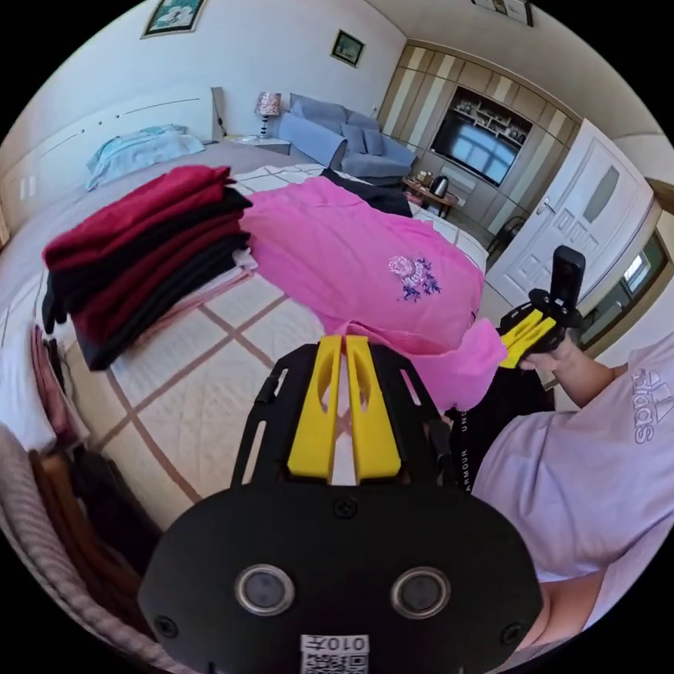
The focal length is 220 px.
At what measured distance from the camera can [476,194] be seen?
2367 mm

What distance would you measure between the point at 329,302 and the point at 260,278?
0.132 meters

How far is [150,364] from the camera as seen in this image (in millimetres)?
234

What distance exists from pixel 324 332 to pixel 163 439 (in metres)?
0.263

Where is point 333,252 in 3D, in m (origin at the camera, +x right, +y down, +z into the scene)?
(-0.007, -0.184, 0.456)

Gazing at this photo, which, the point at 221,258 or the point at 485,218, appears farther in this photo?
the point at 485,218

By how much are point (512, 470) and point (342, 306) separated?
0.407 m

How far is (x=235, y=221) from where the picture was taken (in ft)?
0.912

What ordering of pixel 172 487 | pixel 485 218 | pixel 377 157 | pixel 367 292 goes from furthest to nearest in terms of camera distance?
pixel 485 218 > pixel 377 157 > pixel 367 292 > pixel 172 487

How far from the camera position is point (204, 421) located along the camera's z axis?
21.8 cm

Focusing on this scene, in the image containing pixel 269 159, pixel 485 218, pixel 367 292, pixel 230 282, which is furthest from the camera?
pixel 485 218

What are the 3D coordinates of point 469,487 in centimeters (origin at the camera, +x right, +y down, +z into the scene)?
(25.5, 28.8, 31.4)

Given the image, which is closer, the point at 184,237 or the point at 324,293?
the point at 184,237

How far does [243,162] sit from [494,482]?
1.376 meters

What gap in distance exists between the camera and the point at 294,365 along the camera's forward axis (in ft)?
0.324

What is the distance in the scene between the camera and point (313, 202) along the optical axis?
1.989ft

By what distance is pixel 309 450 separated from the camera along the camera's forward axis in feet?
0.216

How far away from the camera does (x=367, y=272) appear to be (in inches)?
17.24

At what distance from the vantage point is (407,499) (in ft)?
0.153

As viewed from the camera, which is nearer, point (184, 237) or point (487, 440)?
point (184, 237)

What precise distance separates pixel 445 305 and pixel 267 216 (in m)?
0.486

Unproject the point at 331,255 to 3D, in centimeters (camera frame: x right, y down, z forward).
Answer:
(-1.2, -17.3, 44.7)

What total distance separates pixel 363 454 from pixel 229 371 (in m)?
0.244
